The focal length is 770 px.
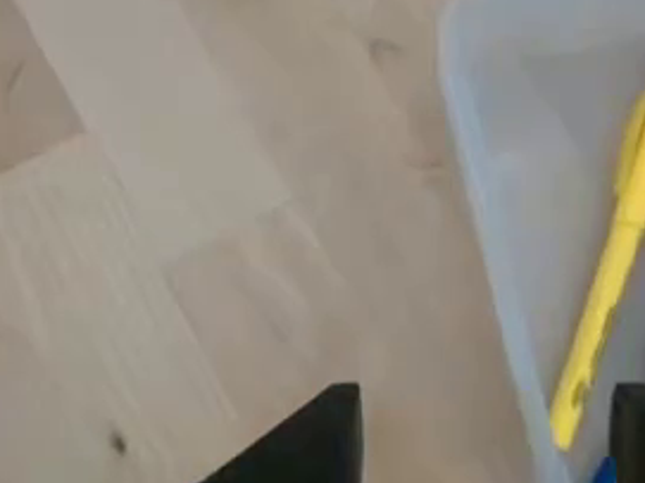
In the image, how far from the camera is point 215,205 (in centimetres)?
25.0

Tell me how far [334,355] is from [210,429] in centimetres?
4.3

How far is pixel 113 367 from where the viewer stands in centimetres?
23.6

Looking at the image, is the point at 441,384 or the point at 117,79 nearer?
the point at 441,384

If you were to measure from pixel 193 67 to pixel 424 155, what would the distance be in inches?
3.19

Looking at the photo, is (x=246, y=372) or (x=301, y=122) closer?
(x=246, y=372)

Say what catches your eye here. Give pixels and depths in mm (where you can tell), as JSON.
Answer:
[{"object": "yellow pen", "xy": [612, 289], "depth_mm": 232}, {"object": "clear box", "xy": [600, 63]}]

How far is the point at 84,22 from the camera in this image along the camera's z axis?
0.870ft

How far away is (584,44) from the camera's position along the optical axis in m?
0.26

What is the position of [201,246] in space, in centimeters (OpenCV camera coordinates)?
(-3.7, 0.2, 24.6)

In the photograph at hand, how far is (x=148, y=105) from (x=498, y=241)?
121 mm

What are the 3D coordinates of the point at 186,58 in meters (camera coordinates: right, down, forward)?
(-0.043, -0.060, 0.262)

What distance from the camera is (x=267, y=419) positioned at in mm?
232

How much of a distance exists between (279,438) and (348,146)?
17.9 centimetres

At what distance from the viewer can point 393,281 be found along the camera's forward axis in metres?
0.24

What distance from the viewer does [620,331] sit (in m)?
0.24

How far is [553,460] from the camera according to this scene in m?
0.22
